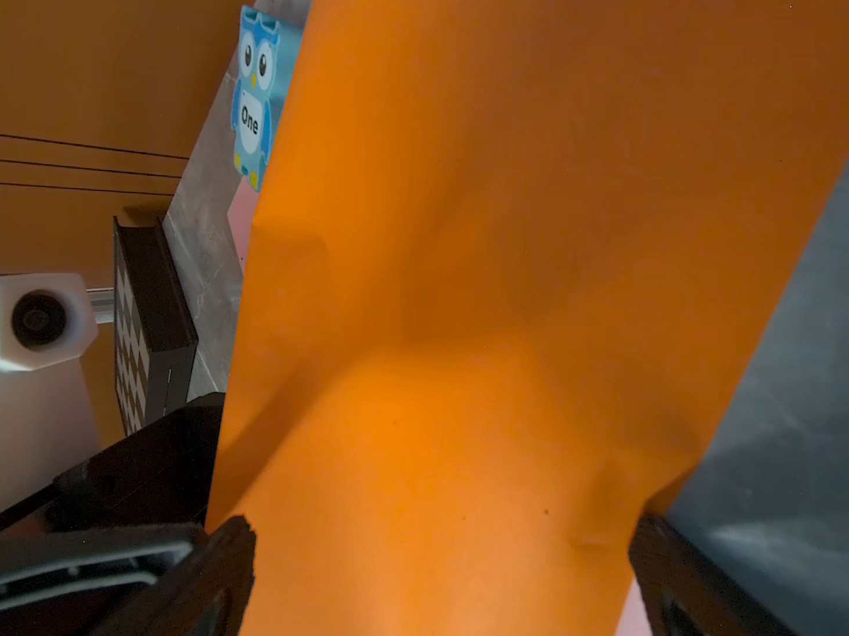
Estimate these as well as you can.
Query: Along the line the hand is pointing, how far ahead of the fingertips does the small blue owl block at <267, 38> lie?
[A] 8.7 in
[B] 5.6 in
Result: B
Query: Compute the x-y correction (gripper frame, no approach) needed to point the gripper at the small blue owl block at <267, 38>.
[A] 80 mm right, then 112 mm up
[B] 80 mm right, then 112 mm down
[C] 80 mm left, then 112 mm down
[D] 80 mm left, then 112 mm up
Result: D
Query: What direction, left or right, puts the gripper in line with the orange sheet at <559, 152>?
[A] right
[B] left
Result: A
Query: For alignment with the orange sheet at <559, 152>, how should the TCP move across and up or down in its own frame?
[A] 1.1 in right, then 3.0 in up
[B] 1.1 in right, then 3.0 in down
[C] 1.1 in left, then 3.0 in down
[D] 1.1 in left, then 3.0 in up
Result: A
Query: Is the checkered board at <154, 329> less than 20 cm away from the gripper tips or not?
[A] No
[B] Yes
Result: A
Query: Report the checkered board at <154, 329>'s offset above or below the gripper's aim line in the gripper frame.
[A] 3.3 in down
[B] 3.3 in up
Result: A
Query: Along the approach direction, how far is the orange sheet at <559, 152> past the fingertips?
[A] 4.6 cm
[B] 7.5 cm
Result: A
